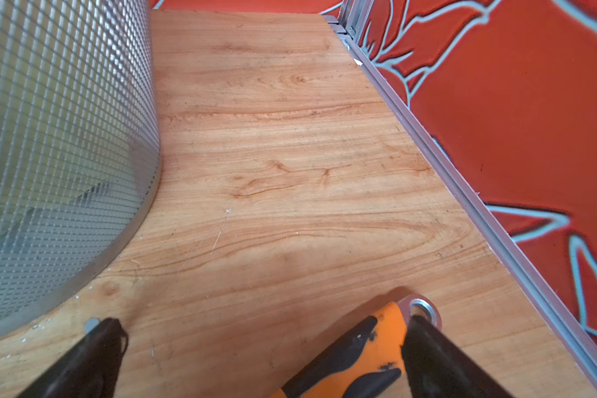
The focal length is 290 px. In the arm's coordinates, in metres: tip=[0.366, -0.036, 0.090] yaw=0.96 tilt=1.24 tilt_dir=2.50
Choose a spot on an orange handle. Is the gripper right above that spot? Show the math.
Orange handle: pixel (389, 340)
Spot straight below the gripper: (249, 383)
Offset right in the picture: about 0.076 m
Offset up in the picture: about 0.019 m
Picture right, in the arm's axes = (cos(yaw), sin(yaw)) = (cos(0.96), sin(0.96)) = (0.574, 0.819)
Picture up, in the arm's axes = (-sin(yaw), cos(yaw)) = (-0.819, 0.574)
Move = offset right * picture right + offset up * picture up = 0.076 * (0.574, 0.819) + 0.019 * (-0.819, 0.574) = (0.028, 0.073) m
Goal = tip + move = (0.366, -0.036) + (0.028, 0.073) = (0.394, 0.037) m
Length of the move = sqrt(0.028^2 + 0.073^2) = 0.078 m
Lined up (within 0.02 m)? 0.078 >= 0.02, so no
